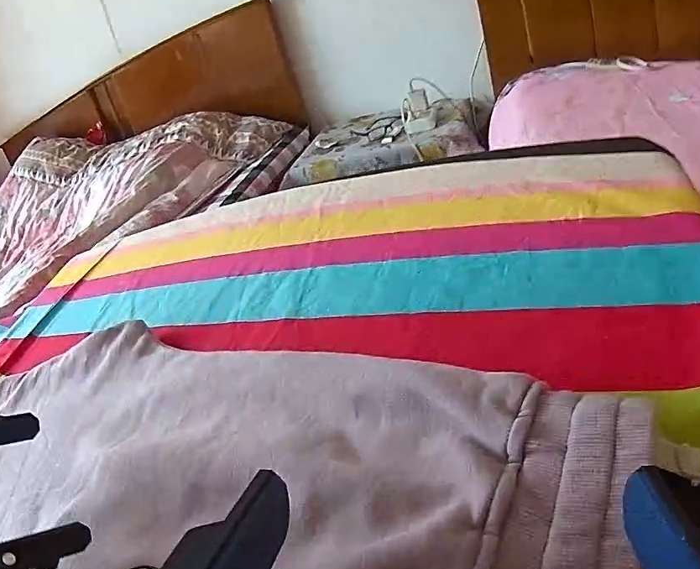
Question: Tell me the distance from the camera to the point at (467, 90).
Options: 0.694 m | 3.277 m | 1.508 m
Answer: 1.508 m

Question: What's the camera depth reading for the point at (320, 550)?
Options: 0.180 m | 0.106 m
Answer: 0.180 m

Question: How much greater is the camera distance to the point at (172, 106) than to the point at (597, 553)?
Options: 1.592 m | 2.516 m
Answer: 1.592 m

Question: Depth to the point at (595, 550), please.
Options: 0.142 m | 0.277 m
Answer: 0.142 m

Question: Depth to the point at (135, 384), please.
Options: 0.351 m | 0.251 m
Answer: 0.351 m

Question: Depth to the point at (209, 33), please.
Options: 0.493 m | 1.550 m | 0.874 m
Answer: 1.550 m

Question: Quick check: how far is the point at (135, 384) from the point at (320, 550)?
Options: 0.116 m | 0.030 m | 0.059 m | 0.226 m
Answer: 0.226 m

